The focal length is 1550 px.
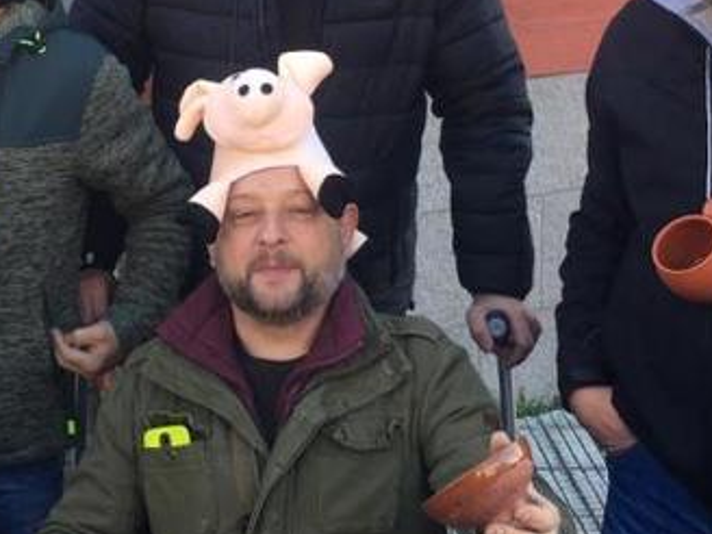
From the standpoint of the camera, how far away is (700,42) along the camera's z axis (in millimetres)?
2695

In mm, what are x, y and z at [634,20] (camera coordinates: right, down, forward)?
(501, -444, 2818)

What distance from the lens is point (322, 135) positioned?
3.34 meters

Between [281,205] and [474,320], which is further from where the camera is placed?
[474,320]

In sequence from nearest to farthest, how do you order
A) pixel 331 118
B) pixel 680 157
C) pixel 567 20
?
pixel 680 157 → pixel 331 118 → pixel 567 20

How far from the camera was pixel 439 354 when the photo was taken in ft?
9.59

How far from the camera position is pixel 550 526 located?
2.56 meters

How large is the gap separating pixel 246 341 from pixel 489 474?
2.04 feet

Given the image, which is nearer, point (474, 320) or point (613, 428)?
point (613, 428)

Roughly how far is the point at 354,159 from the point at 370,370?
0.67m

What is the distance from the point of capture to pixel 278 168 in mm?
2821

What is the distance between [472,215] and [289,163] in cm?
78

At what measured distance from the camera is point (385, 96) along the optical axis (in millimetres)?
3365

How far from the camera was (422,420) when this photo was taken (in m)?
2.85

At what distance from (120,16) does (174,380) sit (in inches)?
37.3

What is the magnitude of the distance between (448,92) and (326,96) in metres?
0.30

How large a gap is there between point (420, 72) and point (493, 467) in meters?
1.19

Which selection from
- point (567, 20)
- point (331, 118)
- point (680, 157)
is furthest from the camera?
point (567, 20)

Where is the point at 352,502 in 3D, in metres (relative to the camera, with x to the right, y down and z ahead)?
(-0.01, 0.42, 2.78)

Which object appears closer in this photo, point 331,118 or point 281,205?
point 281,205

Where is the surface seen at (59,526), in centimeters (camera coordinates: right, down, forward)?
(-54, 47, 279)

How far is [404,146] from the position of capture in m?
3.46

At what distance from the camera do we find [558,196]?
6.16 meters
